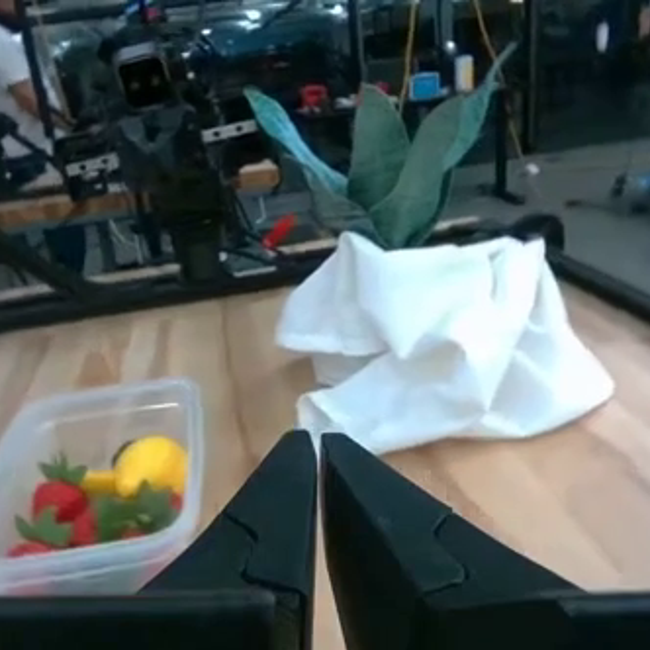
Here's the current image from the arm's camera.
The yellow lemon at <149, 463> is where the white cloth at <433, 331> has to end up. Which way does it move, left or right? left
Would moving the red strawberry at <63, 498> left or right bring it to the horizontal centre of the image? right
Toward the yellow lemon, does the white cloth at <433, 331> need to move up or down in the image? down
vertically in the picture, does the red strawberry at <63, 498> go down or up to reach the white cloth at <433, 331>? up
